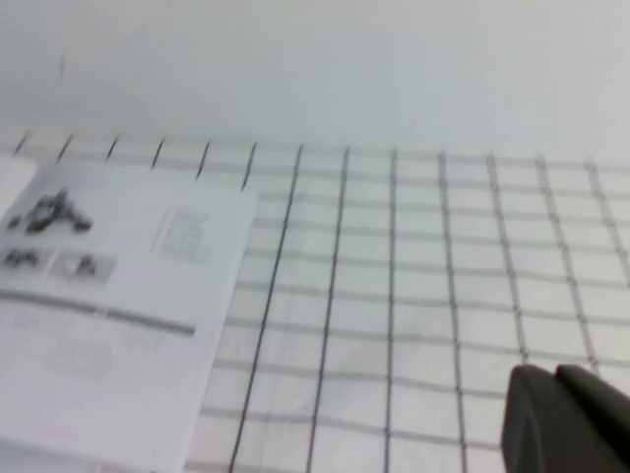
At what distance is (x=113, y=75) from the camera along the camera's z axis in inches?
22.86

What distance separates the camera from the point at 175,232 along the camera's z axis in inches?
20.37

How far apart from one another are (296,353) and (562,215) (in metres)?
0.300

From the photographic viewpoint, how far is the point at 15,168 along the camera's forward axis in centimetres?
55.2

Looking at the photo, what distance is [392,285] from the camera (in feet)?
1.649

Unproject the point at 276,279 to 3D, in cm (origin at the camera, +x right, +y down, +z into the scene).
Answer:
(-3.1, 2.5, 50.4)

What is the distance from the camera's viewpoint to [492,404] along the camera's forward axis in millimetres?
425

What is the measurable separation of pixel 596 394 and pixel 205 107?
0.554 metres

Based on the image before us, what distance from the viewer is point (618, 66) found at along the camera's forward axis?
0.558m

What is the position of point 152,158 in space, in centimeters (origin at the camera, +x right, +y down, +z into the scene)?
(-16.7, -9.4, 62.0)

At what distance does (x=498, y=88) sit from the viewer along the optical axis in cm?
58.2

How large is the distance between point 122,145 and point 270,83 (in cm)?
17.3

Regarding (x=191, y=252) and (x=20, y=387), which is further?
(x=191, y=252)

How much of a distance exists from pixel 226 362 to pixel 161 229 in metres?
0.142

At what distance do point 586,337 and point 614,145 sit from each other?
25.7 cm

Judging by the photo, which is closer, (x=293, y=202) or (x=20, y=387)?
(x=20, y=387)

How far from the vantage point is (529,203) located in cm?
58.5

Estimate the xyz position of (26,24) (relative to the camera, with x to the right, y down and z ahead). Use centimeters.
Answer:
(-25.9, -20.3, 54.2)

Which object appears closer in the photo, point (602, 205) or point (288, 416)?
point (288, 416)

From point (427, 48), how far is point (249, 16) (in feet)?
0.540

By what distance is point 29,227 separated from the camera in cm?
50.3
